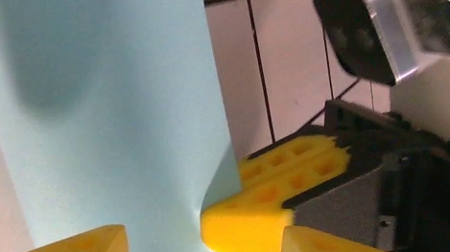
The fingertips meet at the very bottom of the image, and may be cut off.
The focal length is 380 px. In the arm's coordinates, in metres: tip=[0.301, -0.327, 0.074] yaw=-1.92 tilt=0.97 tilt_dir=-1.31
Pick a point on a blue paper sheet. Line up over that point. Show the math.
Blue paper sheet: pixel (113, 147)
Where the gripper would land: (67, 205)
Offset right in the picture: about 0.015 m
Offset up in the picture: about 0.020 m
Picture right, in the arm's axes = (cos(yaw), sin(yaw)) = (cos(-1.92), sin(-1.92)) = (-0.342, -0.940)
Picture up, in the arm's axes = (-sin(yaw), cos(yaw)) = (0.940, -0.342)
Move = offset right * picture right + offset up * picture up = 0.015 * (-0.342, -0.940) + 0.020 * (0.940, -0.342) = (0.014, -0.021) m
Goal = tip + move = (0.301, -0.327) + (0.014, -0.021) = (0.315, -0.348) m
Length of the move = sqrt(0.014^2 + (-0.021)^2) = 0.025 m
Lined up to begin with (within 0.02 m)? 0.025 >= 0.02, so no
